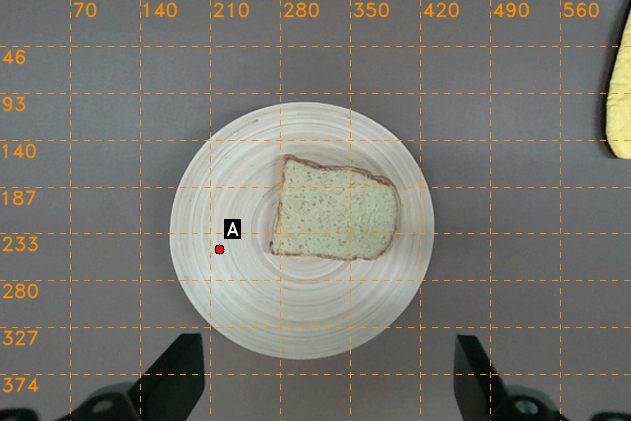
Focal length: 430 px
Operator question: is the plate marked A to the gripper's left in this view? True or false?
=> True
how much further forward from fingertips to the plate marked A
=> 33.0 cm
